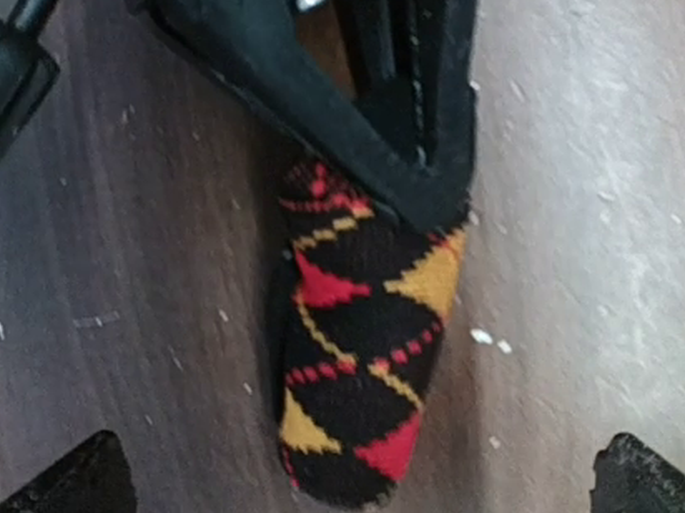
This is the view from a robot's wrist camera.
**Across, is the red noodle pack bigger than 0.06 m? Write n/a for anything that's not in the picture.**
n/a

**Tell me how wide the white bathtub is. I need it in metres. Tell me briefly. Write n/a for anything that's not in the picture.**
n/a

**Point to a black argyle sock. Write n/a for anything that's not in the picture.**
x=368, y=351

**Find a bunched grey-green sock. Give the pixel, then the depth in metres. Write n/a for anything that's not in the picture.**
n/a

